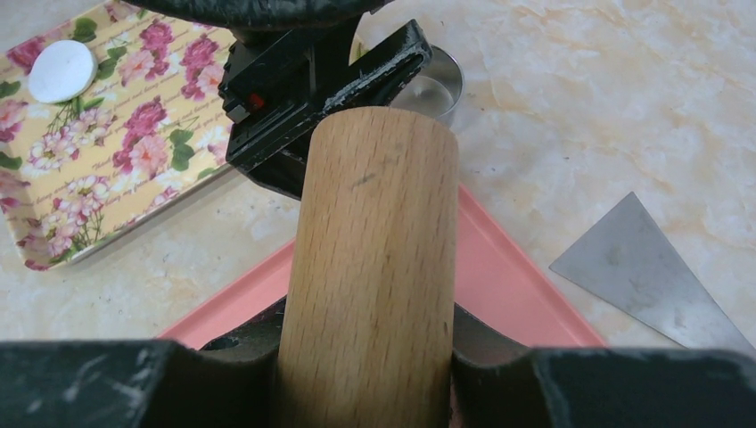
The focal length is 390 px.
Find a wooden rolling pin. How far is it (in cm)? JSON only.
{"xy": [365, 334], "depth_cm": 6.6}
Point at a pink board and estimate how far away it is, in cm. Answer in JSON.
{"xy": [507, 294], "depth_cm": 25.2}
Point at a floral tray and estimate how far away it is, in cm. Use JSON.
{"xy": [106, 153], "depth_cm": 30.5}
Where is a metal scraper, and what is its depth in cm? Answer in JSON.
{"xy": [623, 262], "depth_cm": 25.6}
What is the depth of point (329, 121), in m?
0.08
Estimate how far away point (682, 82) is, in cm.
29.7
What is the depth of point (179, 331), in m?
0.26
